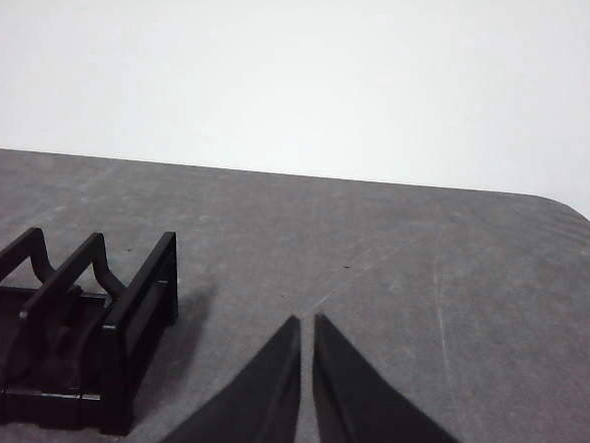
Query: How far away from the viewer does the point at (562,323) sit?
Result: ~41.2 centimetres
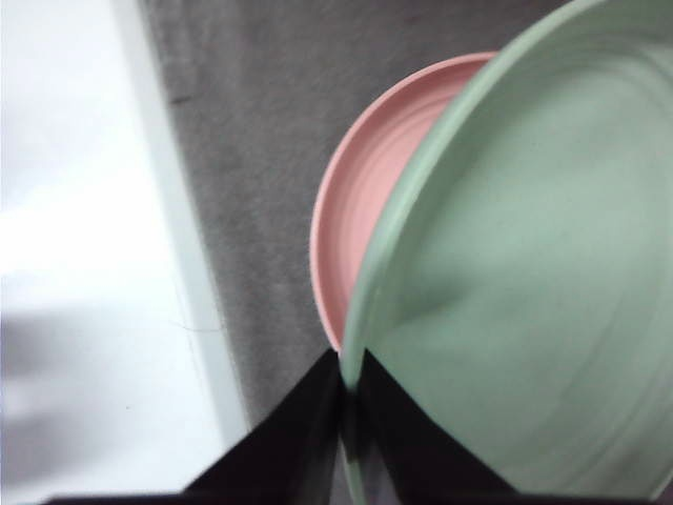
Query: How far away from the viewer does the point at (500,483) sit?
Result: ~6.7 centimetres
